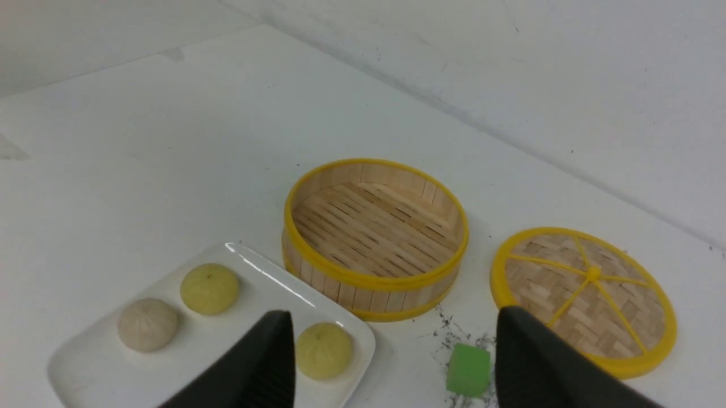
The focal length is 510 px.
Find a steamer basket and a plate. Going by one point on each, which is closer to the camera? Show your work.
Steamer basket: at (363, 295), depth ≈ 54.6 cm
Plate: at (79, 362), depth ≈ 48.1 cm
Depths: 48.1 < 54.6
Answer: plate
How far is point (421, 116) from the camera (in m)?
0.929
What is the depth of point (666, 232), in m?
0.763
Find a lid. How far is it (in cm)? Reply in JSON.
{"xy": [584, 300], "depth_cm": 59.2}
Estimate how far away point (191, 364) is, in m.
0.497
